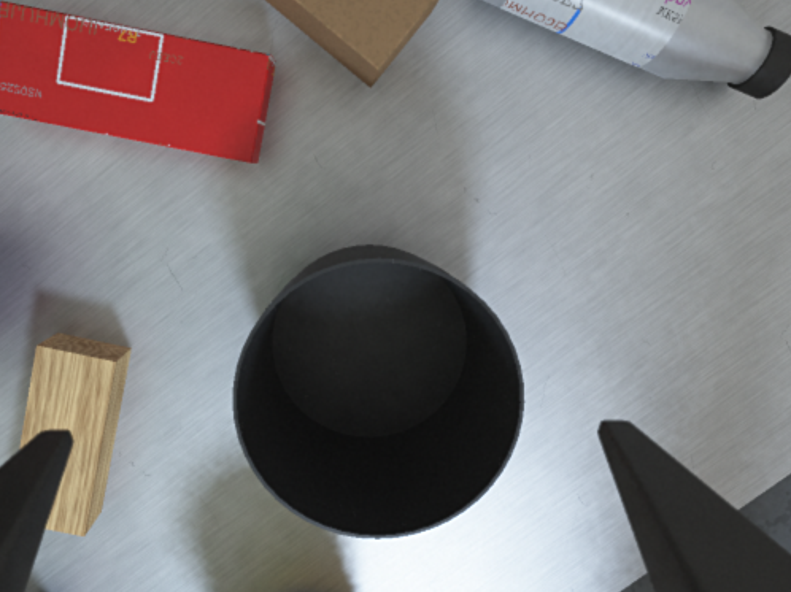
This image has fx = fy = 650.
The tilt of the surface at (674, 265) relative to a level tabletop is 0 degrees.
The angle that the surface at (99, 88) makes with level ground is 0 degrees.
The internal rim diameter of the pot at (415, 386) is 11.2 centimetres.
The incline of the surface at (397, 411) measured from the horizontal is 0 degrees.
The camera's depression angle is 77 degrees.
